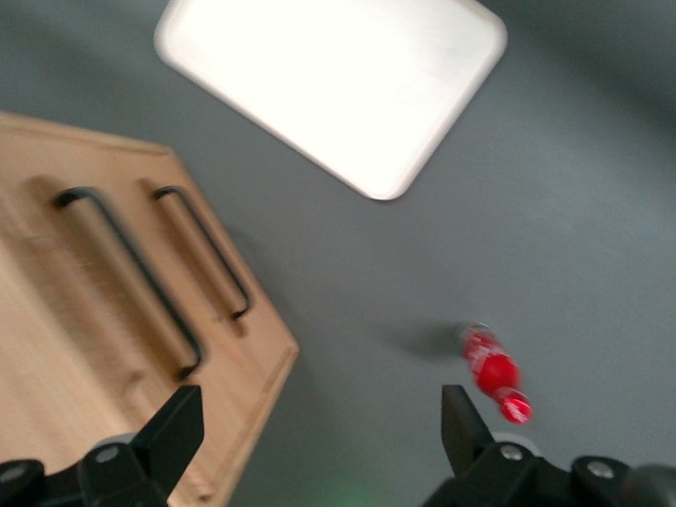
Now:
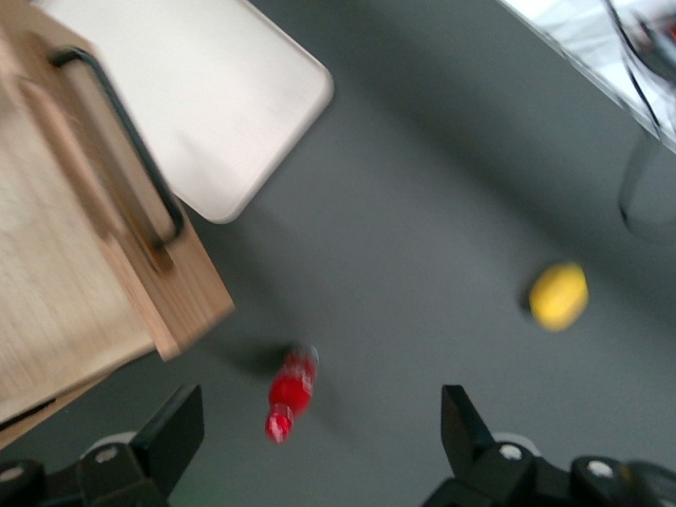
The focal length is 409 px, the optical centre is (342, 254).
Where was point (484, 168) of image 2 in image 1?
out of view
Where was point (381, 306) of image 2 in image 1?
[560, 277]
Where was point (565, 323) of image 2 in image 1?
out of view
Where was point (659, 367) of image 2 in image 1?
out of view
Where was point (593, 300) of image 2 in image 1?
out of view
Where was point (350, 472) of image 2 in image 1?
hidden
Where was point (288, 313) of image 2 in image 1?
[460, 291]
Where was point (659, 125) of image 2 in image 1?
out of view
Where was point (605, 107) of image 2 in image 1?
out of view
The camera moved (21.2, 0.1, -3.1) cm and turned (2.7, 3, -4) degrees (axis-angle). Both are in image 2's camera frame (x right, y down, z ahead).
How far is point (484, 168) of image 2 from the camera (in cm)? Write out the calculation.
Match in image 1: out of view, so can't triangulate
Estimated depth: about 58.1 cm
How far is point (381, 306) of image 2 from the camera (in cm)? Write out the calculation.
Match in image 1: (560, 277)
Lens distortion: small
Without the rotation = (560, 277) rotated by (-2.7, -3, 4) degrees = (531, 310)
Disparity in x = 531 - 381 = 150 px
Pixels from centre = 531 - 342 = 189 px
Depth = (focal length * move right - pixels from centre * move ahead) / disparity = (409 * 21.2 - 189 * (-3.1)) / 150 = (8670.8 - (-585.9)) / 150 = 9256.7 / 150 = 61.7 cm
